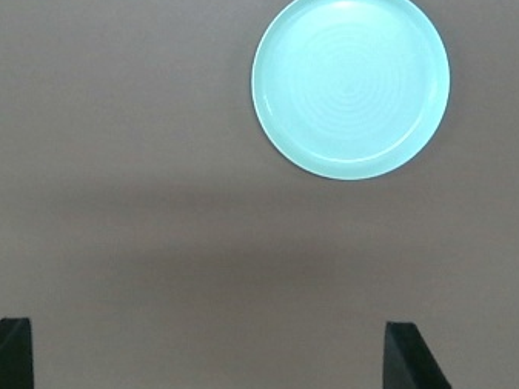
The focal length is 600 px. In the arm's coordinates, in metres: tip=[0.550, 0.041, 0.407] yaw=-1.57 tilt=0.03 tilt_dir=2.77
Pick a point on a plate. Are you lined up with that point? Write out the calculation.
Plate: at (351, 63)
Spot straight below the gripper: (242, 123)
Error right in the image ~ 0.104 m
Error up in the image ~ 0.056 m
Image right, in the arm's axes = (cos(yaw), sin(yaw)) = (cos(-1.57), sin(-1.57)) = (0.001, -1.000)
Image up, in the arm's axes = (-sin(yaw), cos(yaw)) = (1.000, 0.001)
Move = error right * image right + error up * image up = 0.104 * (0.001, -1.000) + 0.056 * (1.000, 0.001) = (0.056, -0.104) m
New position = tip + move = (0.550, 0.041) + (0.056, -0.104) = (0.606, -0.063) m
Distance to move = sqrt(0.056**2 + (-0.104)**2) = 0.118 m
Lined up (within 0.02 m)? 0.118 >= 0.02, so no
